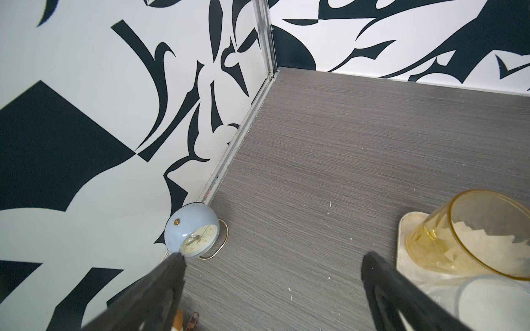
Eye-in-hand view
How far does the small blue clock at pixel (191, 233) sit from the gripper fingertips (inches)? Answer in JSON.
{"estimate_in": 9.5}
